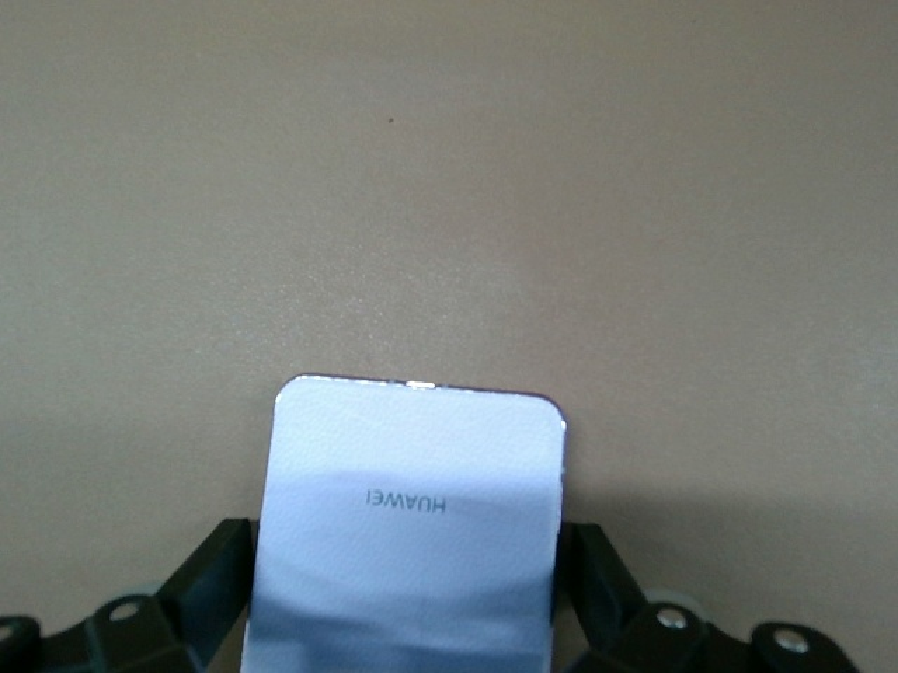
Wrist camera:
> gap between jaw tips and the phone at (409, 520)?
3.3 centimetres
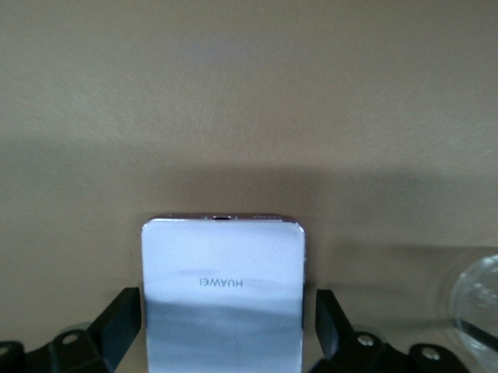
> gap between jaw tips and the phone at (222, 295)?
2.5 centimetres
